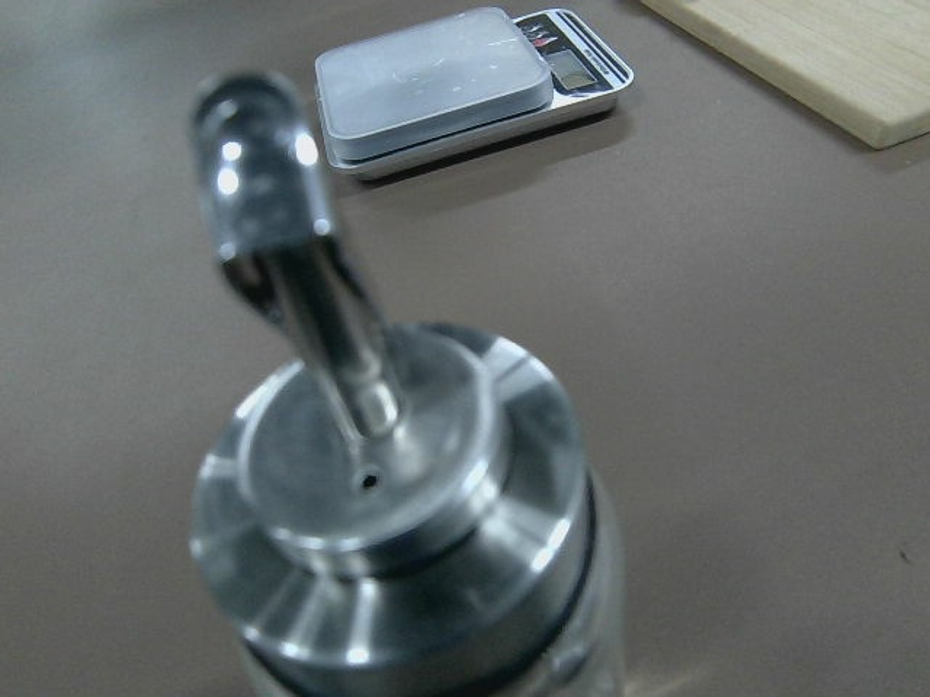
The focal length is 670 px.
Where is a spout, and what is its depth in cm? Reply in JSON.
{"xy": [266, 202], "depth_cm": 9.0}
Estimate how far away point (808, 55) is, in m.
0.415
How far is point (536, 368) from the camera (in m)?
0.131
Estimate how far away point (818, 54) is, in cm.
41.4
